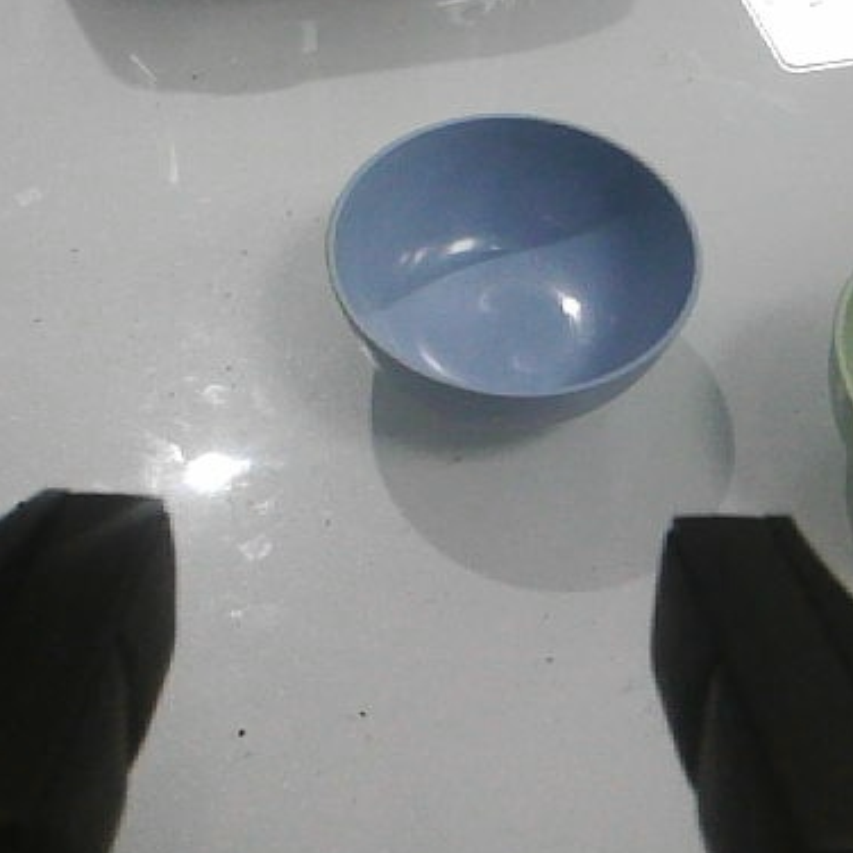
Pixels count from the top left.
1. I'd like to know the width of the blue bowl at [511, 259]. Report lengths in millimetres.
Roughly 131 millimetres
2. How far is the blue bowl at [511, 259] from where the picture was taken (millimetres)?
Roughly 458 millimetres
